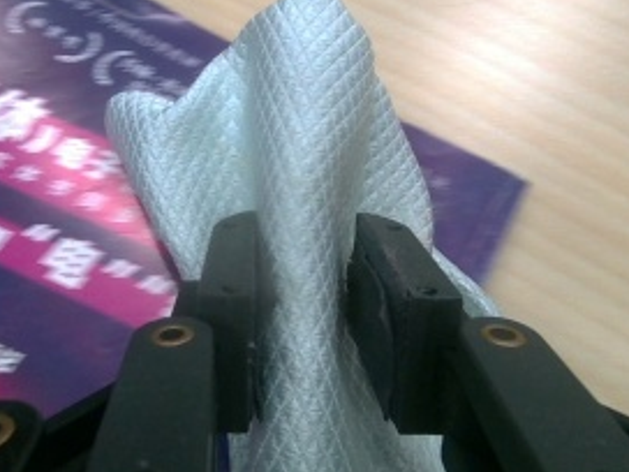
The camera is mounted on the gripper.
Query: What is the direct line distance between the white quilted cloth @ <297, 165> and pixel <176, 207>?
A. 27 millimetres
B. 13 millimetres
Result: A
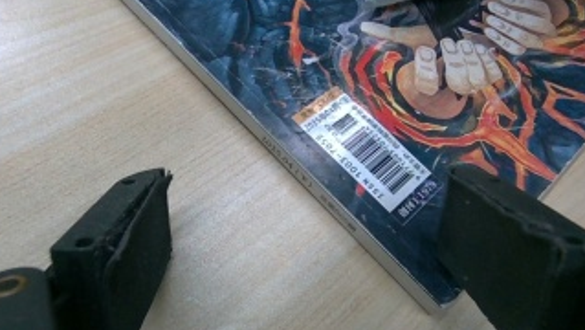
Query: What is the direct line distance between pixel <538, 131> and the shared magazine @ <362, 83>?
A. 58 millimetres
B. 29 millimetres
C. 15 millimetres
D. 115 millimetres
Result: A
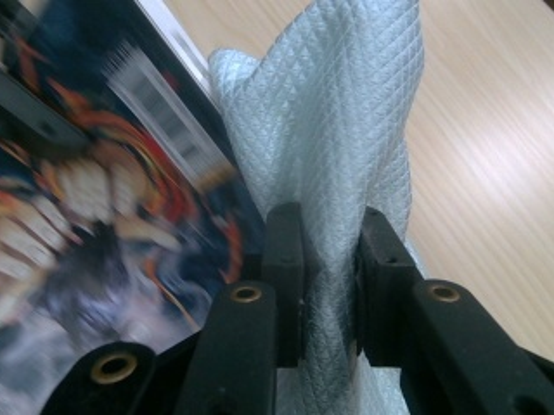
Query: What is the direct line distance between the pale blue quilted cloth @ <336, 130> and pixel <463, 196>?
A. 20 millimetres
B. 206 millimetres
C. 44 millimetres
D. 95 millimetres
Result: B
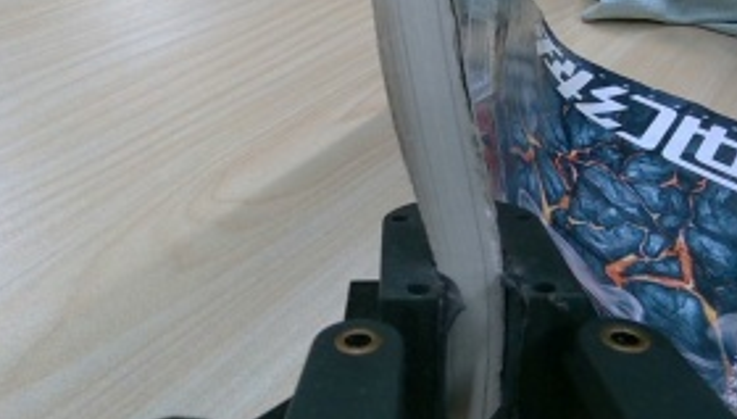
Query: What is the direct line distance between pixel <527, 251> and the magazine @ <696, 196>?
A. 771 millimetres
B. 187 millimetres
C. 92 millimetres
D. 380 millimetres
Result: B
